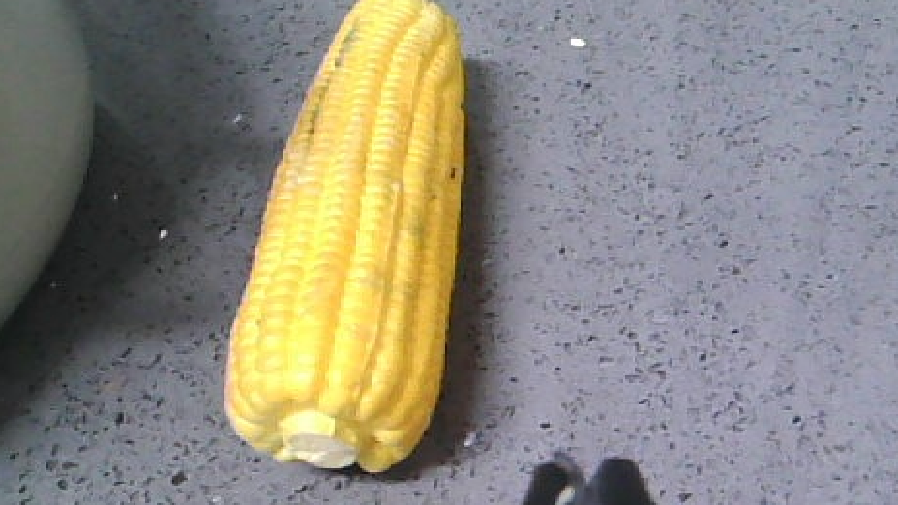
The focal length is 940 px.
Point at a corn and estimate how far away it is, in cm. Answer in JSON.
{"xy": [341, 316], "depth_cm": 21.6}
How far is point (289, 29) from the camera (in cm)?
35.4
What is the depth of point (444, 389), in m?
0.257
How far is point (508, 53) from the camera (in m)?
0.341
